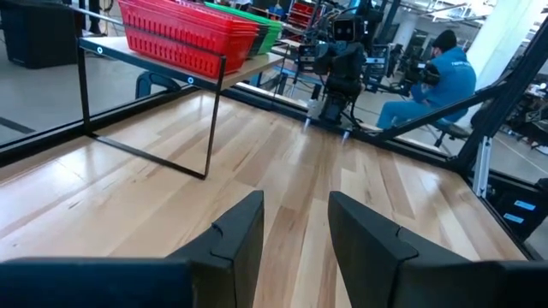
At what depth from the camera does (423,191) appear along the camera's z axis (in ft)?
1.870

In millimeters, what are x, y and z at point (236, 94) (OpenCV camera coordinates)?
(-110, -174, 778)

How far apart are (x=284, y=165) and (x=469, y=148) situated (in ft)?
1.678

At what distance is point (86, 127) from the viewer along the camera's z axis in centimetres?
42.1

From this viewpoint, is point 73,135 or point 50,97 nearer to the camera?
point 73,135

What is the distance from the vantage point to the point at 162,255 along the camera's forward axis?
0.278m

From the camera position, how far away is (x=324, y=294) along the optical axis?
288 mm

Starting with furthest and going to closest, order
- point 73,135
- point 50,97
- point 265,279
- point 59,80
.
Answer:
point 59,80
point 50,97
point 73,135
point 265,279

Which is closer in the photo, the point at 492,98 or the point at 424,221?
the point at 424,221

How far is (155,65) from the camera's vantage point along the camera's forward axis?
0.340 metres

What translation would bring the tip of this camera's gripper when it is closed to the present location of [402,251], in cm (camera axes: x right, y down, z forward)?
(1.8, 0.2, -4.8)

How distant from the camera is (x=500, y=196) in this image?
0.710 metres

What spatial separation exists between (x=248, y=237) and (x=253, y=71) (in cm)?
41.6

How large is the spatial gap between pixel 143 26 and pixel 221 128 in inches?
10.70

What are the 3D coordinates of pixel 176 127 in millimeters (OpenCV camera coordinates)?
(-188, -55, 525)

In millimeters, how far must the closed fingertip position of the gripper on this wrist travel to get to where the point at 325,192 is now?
363

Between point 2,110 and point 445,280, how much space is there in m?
2.538

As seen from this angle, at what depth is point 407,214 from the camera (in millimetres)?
471

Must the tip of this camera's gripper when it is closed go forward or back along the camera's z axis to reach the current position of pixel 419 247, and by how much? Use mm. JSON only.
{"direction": "back", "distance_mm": 46}

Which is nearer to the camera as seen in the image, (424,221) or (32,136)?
(32,136)

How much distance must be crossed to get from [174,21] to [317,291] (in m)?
0.337

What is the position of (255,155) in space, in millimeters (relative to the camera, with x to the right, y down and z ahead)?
(-38, -3, 516)

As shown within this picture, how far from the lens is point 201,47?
323 mm

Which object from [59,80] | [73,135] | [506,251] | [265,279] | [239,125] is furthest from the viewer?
[59,80]

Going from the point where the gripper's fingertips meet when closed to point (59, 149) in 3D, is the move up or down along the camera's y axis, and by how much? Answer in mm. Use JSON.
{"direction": "up", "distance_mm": 29}

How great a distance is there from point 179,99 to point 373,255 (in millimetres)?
657

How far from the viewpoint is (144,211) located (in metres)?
0.322
